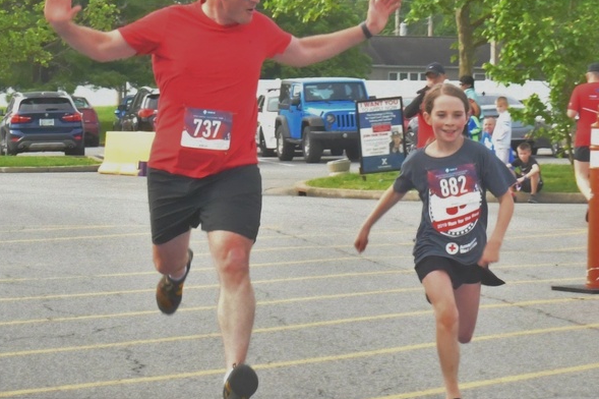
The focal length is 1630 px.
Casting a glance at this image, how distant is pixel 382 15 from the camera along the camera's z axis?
25.0ft

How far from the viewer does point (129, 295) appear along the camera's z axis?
11.8 metres

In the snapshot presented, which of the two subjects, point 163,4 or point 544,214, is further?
point 163,4

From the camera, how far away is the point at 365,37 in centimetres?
757

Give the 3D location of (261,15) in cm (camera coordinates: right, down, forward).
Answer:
(-18, -89, 789)

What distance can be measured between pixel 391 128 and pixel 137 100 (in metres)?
13.4

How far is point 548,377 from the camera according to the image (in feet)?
27.3

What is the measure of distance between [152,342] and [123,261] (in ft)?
15.9

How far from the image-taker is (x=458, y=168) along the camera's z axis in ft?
23.2

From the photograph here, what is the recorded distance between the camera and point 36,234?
55.5ft

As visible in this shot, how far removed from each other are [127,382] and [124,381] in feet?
0.12

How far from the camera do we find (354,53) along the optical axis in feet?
259

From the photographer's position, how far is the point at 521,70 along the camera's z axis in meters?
26.2

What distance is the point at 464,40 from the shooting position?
131ft

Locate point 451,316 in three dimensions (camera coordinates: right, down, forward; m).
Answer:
(0.65, 0.50, 6.98)

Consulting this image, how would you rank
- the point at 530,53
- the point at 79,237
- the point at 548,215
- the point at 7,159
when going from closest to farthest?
1. the point at 79,237
2. the point at 548,215
3. the point at 530,53
4. the point at 7,159

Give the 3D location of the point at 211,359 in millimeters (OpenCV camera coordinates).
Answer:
(-479, 868, 8871)

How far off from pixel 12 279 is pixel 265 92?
28.8 m

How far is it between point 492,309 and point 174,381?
3465mm

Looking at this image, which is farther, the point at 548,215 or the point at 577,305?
the point at 548,215

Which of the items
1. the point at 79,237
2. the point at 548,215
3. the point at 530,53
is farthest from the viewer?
the point at 530,53

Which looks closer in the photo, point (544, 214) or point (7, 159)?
point (544, 214)

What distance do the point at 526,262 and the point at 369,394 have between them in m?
6.63
